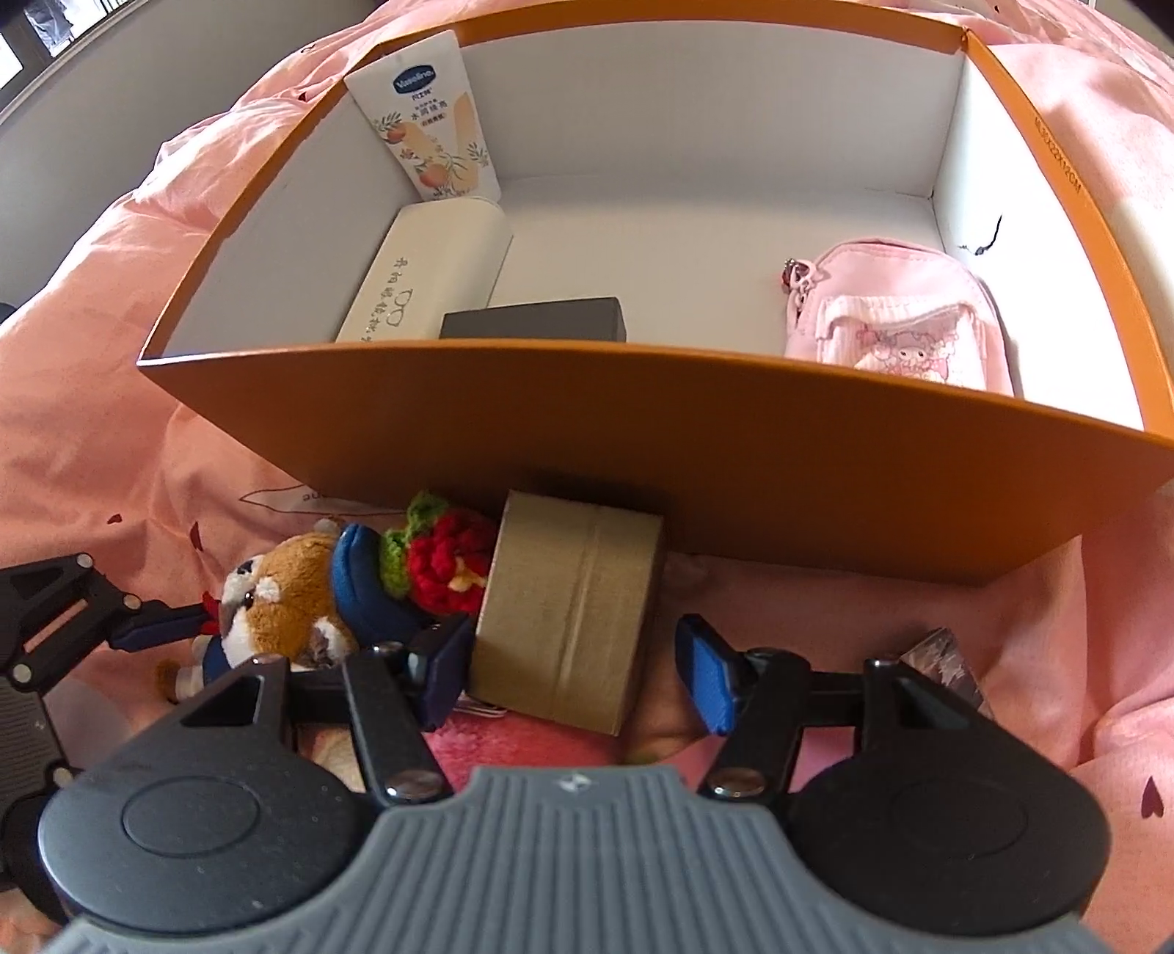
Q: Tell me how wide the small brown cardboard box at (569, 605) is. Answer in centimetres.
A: 4.2 centimetres
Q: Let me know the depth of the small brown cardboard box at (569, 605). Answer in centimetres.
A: 13.8 centimetres
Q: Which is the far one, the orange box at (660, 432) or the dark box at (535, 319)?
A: the dark box
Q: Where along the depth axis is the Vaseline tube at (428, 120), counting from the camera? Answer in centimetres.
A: 22.7 centimetres
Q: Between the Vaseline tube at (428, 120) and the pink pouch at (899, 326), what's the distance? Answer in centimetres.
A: 23.9 centimetres
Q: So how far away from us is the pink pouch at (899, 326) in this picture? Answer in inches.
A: 6.3 inches
